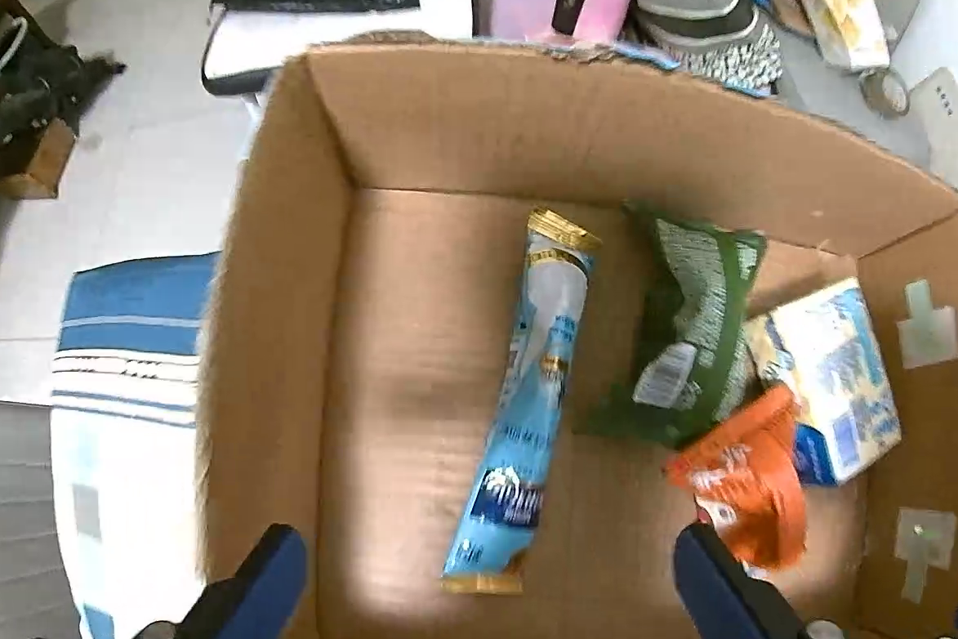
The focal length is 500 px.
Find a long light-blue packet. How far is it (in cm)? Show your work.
Location: (533, 404)
Edge pixels: (479, 593), (570, 222)
Apparent size = sqrt((570 - 479)^2 + (593 - 222)^2) = 382 px
True size: about 17.2 cm
Depth = focal length * true size / apparent size = 500 * 17.2 / 382 = 22.5 cm
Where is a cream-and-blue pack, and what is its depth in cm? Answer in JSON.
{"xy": [835, 380], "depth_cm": 19.6}
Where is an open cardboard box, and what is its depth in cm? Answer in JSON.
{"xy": [452, 118], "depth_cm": 17.9}
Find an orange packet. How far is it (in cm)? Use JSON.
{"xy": [754, 478], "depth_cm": 18.4}
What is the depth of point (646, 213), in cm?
22.7
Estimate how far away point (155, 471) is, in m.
0.215
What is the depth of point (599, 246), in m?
0.238
